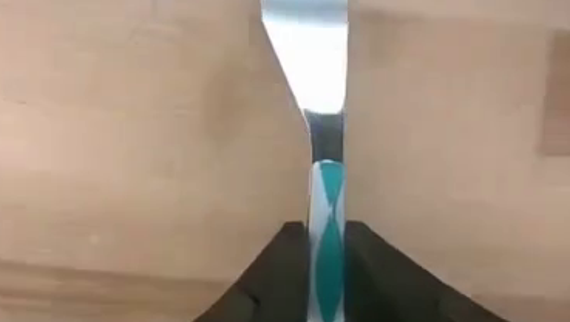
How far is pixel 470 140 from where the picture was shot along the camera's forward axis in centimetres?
12.3

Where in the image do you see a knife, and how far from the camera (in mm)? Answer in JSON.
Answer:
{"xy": [311, 44], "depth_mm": 116}

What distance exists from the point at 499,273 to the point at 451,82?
50mm

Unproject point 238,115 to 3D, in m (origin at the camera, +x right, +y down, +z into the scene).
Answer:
(-0.011, -0.011, 0.120)

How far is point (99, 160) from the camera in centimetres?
12.0

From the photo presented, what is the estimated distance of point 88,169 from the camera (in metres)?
0.12

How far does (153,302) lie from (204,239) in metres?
0.02

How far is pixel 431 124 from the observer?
0.12 m

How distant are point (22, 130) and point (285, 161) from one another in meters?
0.06

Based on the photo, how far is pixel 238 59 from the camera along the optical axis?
118 mm

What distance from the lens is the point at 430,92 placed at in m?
0.12

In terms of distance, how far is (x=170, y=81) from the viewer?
0.12m

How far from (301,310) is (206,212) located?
0.06 m

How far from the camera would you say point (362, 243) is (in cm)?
9.4

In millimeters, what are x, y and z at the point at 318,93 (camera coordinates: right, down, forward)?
(8, -16, 119)
